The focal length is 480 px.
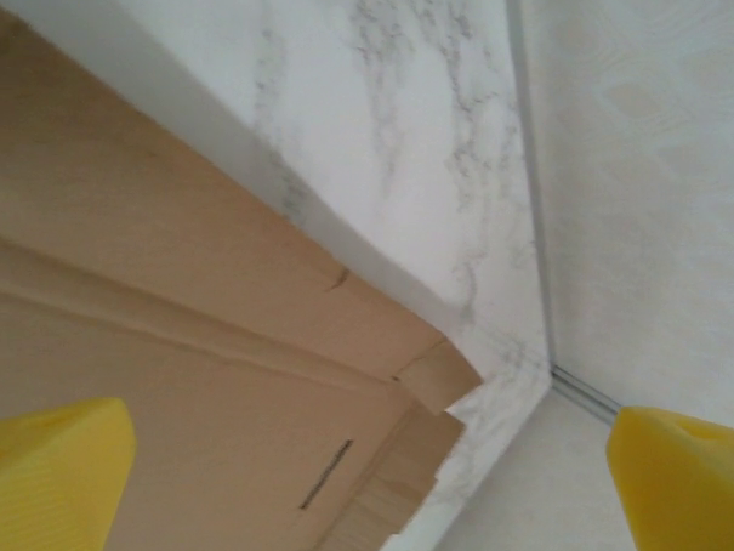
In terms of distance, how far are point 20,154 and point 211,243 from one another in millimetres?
66

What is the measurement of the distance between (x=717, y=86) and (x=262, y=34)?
0.211m

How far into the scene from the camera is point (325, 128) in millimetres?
184

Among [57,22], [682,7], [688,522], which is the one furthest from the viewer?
[682,7]

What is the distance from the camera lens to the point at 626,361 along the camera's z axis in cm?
57.7

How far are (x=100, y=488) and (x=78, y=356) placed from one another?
8.4cm

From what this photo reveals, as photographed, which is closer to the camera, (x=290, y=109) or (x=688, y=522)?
(x=688, y=522)

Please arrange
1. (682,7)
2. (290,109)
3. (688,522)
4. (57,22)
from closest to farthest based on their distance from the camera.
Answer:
(688,522)
(57,22)
(290,109)
(682,7)

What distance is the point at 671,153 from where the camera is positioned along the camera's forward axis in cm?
27.2

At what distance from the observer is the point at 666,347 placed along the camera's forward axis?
47.2 centimetres

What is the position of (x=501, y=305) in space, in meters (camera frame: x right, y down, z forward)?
(0.119, 0.026, 0.421)

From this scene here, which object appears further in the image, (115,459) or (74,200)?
(74,200)

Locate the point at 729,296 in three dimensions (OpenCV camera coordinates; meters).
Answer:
(0.262, 0.015, 0.339)

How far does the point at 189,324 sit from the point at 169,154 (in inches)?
2.73

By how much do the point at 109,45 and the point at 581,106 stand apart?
0.869ft

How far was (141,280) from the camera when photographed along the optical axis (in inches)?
6.19

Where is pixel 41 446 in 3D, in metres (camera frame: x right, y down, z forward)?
(-0.049, 0.026, 0.071)

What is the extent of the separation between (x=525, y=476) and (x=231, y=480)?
25.52 inches

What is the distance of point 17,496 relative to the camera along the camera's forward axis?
66 millimetres

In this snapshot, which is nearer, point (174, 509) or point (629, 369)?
point (174, 509)

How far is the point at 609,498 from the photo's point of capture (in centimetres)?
71.6

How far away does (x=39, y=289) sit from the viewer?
136mm

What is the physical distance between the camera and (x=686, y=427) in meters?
0.079
